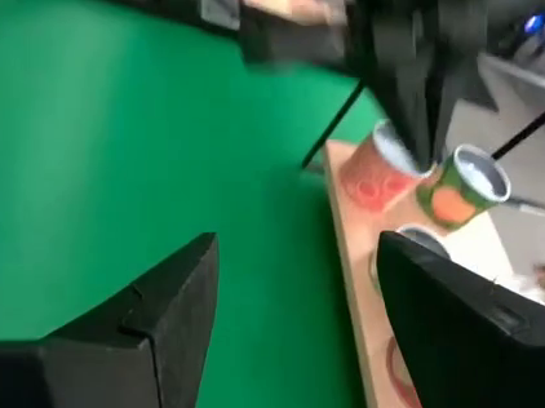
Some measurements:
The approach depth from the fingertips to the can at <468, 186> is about 259 mm.
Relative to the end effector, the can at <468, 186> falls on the right.
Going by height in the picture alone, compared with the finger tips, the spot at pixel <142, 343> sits lower.
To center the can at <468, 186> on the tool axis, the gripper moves 169 mm right and 79 mm down.
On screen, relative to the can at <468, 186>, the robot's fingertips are lower.
